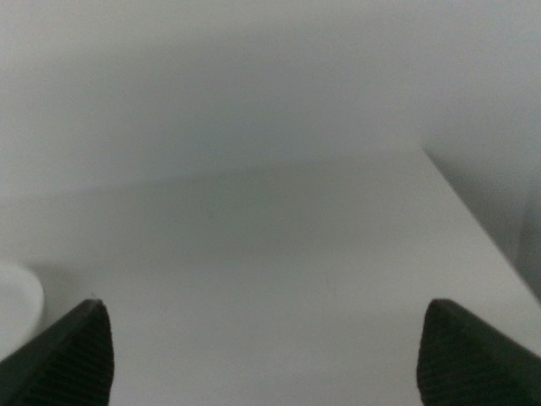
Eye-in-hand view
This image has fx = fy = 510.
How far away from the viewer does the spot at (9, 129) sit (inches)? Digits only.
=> 22.9
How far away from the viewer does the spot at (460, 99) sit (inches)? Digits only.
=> 24.2
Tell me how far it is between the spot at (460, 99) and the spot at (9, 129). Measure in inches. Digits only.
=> 20.8
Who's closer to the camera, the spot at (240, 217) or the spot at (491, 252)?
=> spot at (491, 252)
